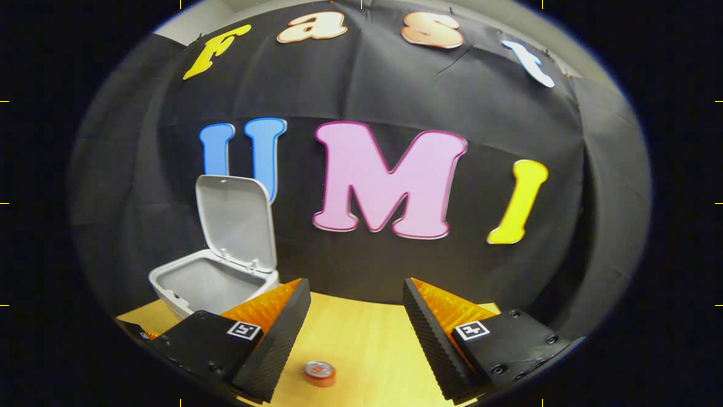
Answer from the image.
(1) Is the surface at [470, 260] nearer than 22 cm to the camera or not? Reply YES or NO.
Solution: NO
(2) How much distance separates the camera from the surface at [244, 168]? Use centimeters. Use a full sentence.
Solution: The range from the camera to the surface at [244, 168] is 50.3 cm.
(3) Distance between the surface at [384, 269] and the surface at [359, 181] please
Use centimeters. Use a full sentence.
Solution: The Euclidean distance from the surface at [384, 269] to the surface at [359, 181] measures 30.8 cm.
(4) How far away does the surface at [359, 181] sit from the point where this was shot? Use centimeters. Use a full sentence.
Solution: The z-distance from the camera to the surface at [359, 181] is 48.6 cm.
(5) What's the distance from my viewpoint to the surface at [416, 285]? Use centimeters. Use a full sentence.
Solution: The depth at the surface at [416, 285] is 12.9 cm.
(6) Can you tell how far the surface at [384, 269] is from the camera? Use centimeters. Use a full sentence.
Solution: Relative to the camera, the surface at [384, 269] sits at a depth of 56.3 cm.
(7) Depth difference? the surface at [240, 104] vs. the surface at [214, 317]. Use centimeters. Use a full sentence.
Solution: Subtracting the depth of the surface at [214, 317] from that of the surface at [240, 104] gives 39.6 cm.
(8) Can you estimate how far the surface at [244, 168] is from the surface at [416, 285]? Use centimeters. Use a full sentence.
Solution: Measured in 3D, the distance from the surface at [416, 285] to the surface at [244, 168] is 57.3 cm.
